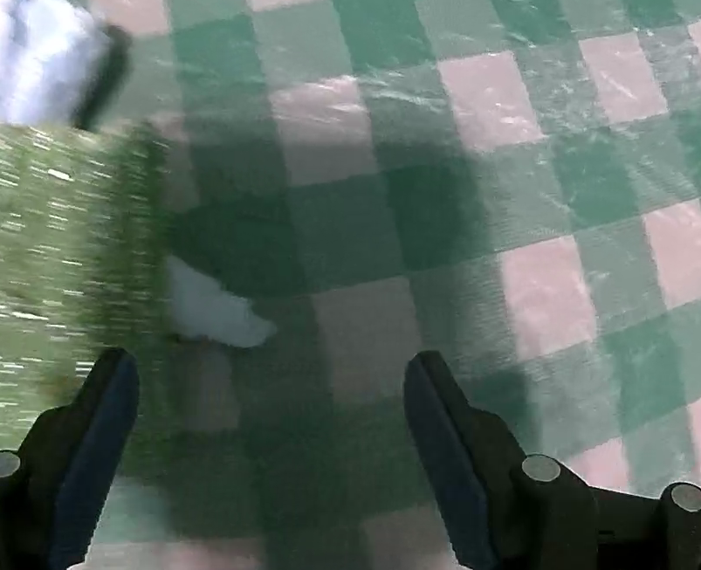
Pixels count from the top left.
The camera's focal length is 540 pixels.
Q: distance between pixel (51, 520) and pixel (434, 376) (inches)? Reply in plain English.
From pixel (51, 520) to pixel (434, 376) it is 2.9 inches.
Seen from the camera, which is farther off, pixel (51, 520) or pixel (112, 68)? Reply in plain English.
Of pixel (51, 520) and pixel (112, 68), the more remote from the camera is pixel (112, 68).
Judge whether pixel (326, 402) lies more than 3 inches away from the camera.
Yes.
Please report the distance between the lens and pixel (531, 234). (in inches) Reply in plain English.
Pixel (531, 234) lies at roughly 6.8 inches from the camera.
